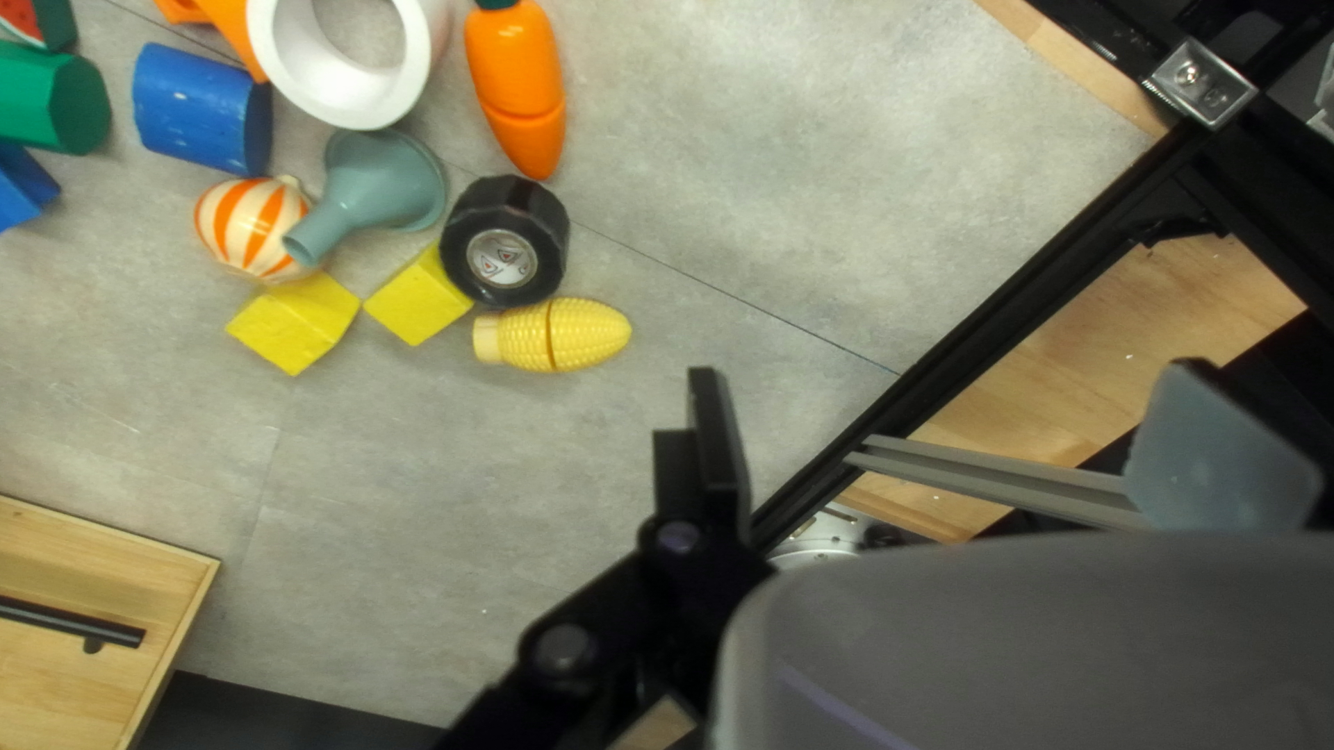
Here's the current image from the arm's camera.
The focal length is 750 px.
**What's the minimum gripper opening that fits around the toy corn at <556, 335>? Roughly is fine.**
37 millimetres

